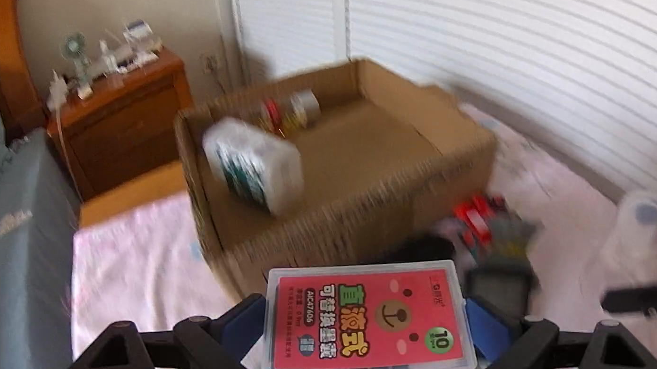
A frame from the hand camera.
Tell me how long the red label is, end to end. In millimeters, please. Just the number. 73
